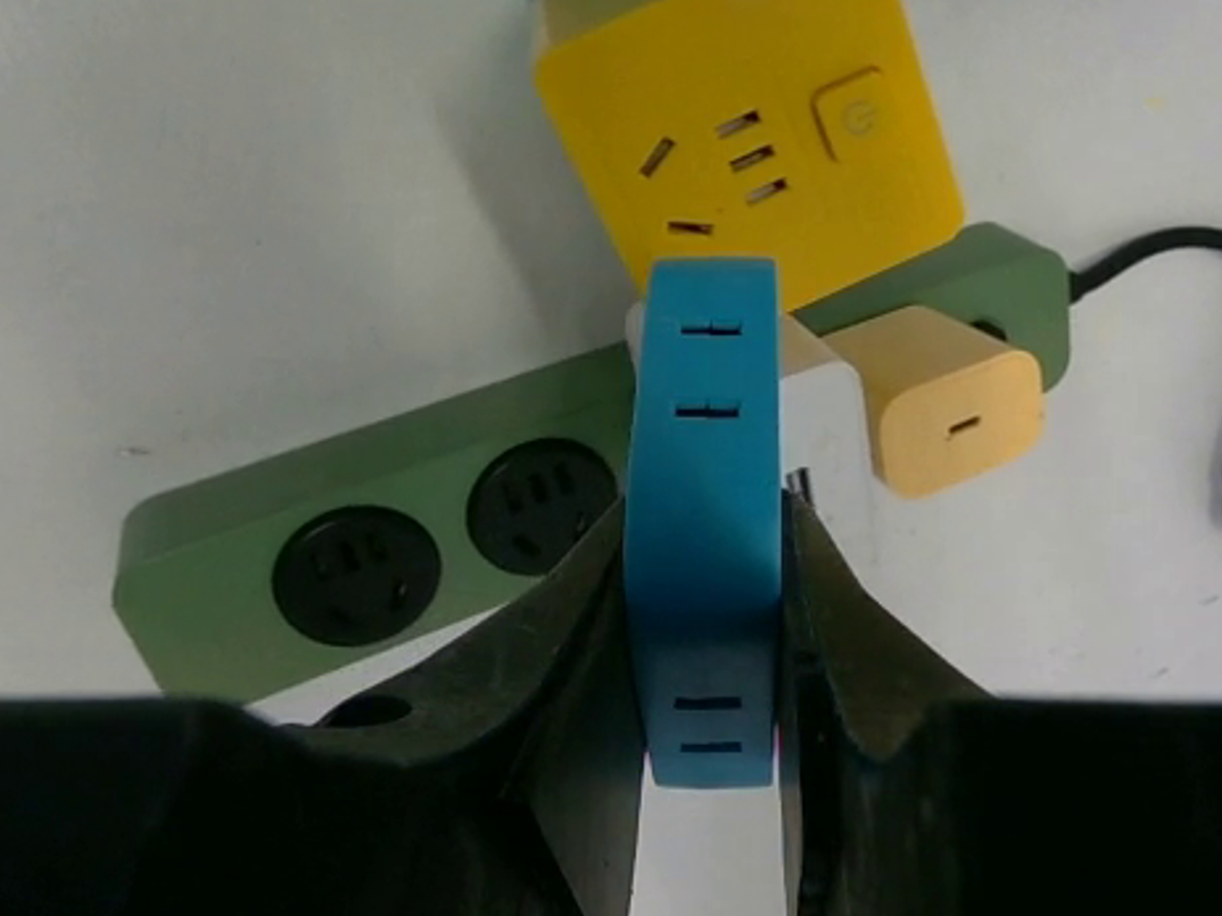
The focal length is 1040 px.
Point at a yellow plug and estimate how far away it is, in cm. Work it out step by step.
Pixel: (735, 91)
Endpoints: (587, 186), (912, 40)
Apparent size = √((912 - 587)² + (186 - 40)²) = 356 px
Physical size ≈ 5.7 cm
Distance = focal length × physical size / apparent size = 1040 × 5.7 / 356 = 16.7 cm
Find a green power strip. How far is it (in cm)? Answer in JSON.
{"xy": [199, 584], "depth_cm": 22.5}
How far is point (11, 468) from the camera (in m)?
0.226
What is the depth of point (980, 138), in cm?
29.4
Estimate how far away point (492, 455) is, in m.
0.241
